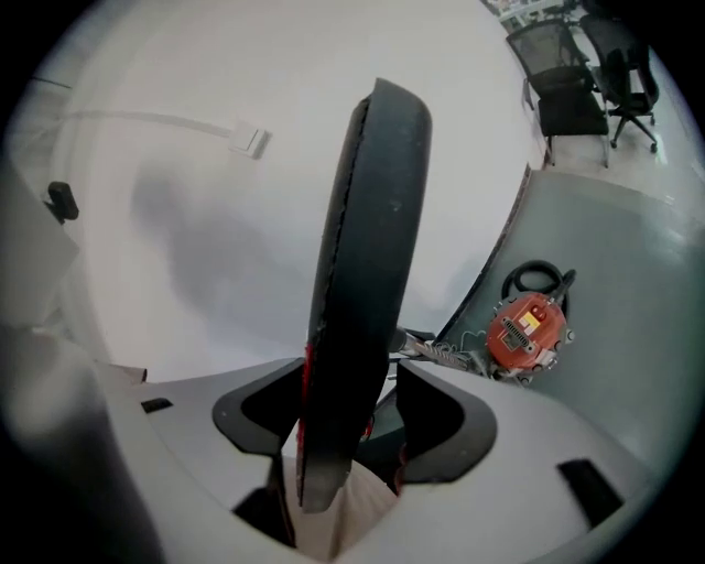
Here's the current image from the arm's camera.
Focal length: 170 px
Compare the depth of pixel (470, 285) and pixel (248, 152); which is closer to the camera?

pixel (248, 152)

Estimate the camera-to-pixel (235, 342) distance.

59.3 cm

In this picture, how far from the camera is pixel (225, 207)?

40.7 cm

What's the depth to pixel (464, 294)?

91.9 cm

